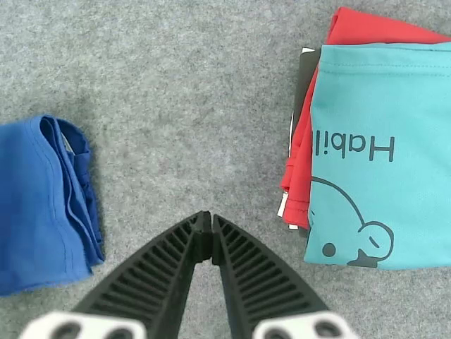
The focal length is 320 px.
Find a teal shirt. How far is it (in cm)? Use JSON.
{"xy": [380, 155], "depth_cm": 23.6}
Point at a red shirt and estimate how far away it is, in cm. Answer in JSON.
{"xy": [366, 29], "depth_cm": 24.5}
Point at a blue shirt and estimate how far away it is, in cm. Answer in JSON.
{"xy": [35, 205], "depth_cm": 28.0}
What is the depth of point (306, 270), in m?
0.297
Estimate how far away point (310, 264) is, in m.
0.297
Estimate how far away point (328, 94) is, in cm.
23.2
